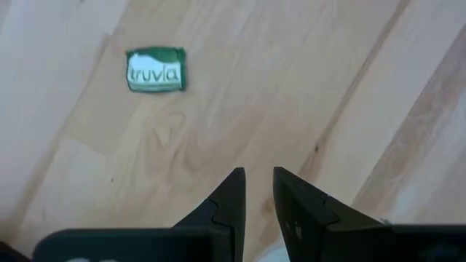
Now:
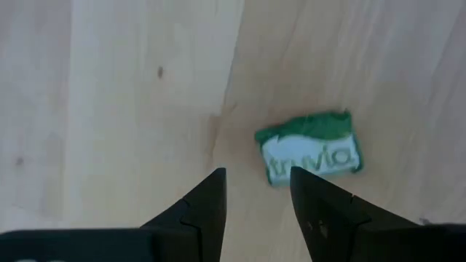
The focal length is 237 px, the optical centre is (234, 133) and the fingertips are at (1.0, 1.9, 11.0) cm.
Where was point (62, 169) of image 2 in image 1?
out of view
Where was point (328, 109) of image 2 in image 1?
[173, 46]
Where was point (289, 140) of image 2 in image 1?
[144, 57]
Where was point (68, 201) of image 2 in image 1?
out of view
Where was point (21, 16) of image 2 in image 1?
out of view
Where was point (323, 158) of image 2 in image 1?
[162, 74]
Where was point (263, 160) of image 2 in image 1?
[127, 68]
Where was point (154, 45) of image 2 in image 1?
out of view
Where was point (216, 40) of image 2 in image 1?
out of view
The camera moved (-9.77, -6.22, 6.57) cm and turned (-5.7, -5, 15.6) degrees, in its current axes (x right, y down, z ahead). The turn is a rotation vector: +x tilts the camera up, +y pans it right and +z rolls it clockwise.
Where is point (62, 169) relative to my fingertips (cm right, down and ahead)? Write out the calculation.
Same point in image 1: out of view, so can't triangulate
Depth ≈ 15.1 cm
Right of the camera = (x - centre x) · depth / focal length = (62 - 234) · 15.1 / 237 = -11.0 cm
Down from the camera = (y - centre y) · depth / focal length = (169 - 133) · 15.1 / 237 = 2.3 cm
Offset = (right, down, depth) - fingertips = (-11.0, 2.3, 15.1) - (1.0, 1.9, 11.0) = (-12.0, 0.4, 4.1) cm
Would closing now pinch that exact spot? no
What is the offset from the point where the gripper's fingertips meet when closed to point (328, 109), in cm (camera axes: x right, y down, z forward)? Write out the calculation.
Same point in image 1: (173, 46)
Lens distortion: small
Corrected for the turn = (173, 46) rotated by (5.7, 5, -15.6) degrees = (168, 38)
Shift in x = 168 - 328 = -160 px
Pixels from centre = 168 - 234 = -66 px
Depth = (focal length · move right - pixels from centre · move ahead) / shift = (237 · (-9.77) - (-66) · 6.57) / (-160) = (-2315.49 - (-433.62)) / (-160) = -1881.87 / (-160) = 11.8 cm
Right of the camera = (x - centre x) · depth / focal length = (328 - 234) · 11.8 / 237 = 4.7 cm
Down from the camera = (y - centre y) · depth / focal length = (109 - 133) · 11.8 / 237 = -1.2 cm
Offset = (right, down, depth) - fingertips = (4.7, -1.2, 11.8) - (1.0, 1.9, 11.0) = (3.7, -3.1, 0.8) cm
Would closing now pinch that exact spot? no
